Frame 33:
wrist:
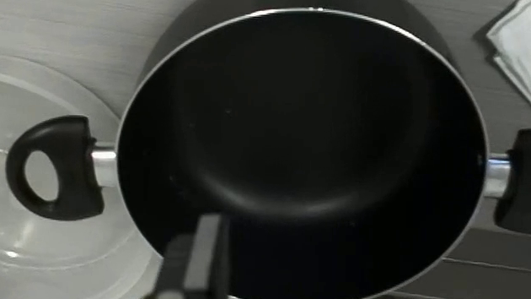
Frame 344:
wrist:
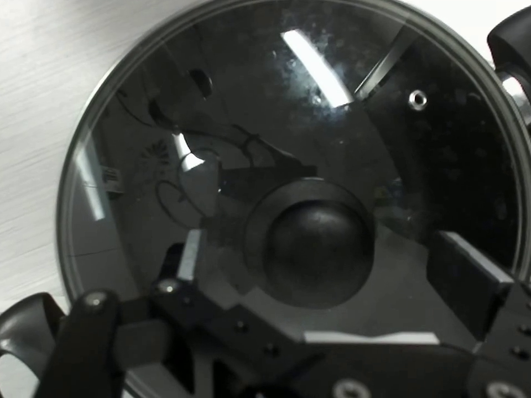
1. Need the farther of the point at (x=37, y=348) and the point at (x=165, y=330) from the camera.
The point at (x=37, y=348)
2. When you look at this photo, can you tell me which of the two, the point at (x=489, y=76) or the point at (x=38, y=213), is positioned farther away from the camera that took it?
The point at (x=38, y=213)
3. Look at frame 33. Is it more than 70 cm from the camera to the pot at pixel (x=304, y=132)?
No
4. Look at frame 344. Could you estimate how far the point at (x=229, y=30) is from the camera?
About 19.5 cm
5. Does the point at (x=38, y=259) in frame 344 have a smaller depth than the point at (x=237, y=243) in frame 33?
Yes
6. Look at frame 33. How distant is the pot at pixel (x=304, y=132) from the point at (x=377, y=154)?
About 6.2 cm
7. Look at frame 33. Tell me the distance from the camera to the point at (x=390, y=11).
About 37.2 cm
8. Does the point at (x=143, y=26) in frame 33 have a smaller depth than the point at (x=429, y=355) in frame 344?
No
